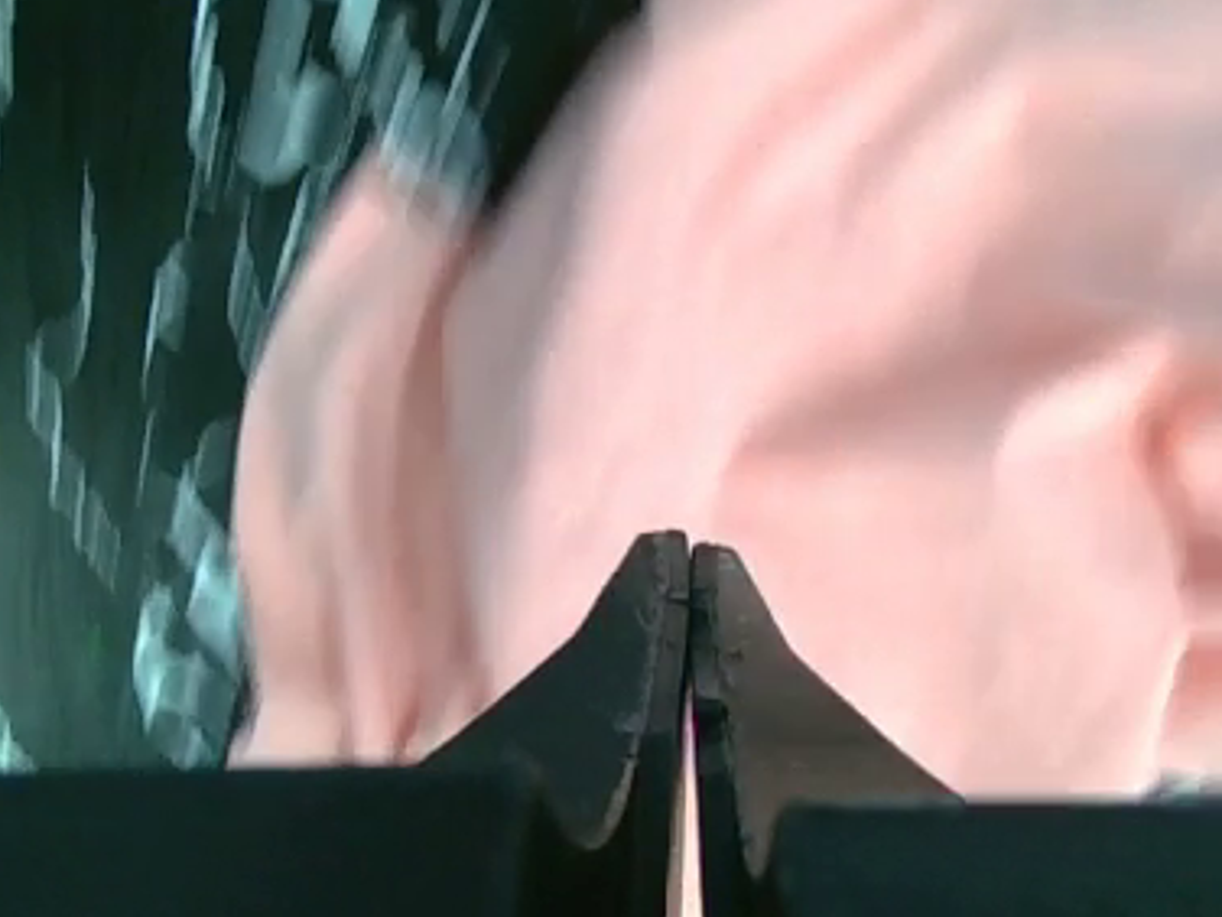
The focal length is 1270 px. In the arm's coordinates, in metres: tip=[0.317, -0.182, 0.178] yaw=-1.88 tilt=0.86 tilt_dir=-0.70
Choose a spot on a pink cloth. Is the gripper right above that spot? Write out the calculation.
Pink cloth: pixel (1184, 378)
Spot straight below the gripper: (407, 429)
Error right in the image ≈ 0.234 m
Error up in the image ≈ 0.010 m
Image right, in the arm's axes = (cos(yaw), sin(yaw)) = (cos(-1.88), sin(-1.88)) = (-0.304, -0.953)
Image up, in the arm's axes = (-sin(yaw), cos(yaw)) = (0.953, -0.304)
Move = error right × image right + error up × image up = 0.234 × (-0.304, -0.953) + 0.010 × (0.953, -0.304) = (-0.062, -0.226) m
Target = tip + move = (0.317, -0.182) + (-0.062, -0.226) = (0.255, -0.408) m
Distance to move = √((-0.062)² + (-0.226)²) = 0.234 m
Lined up (within 0.02 m)? 0.234 ≥ 0.02, so no
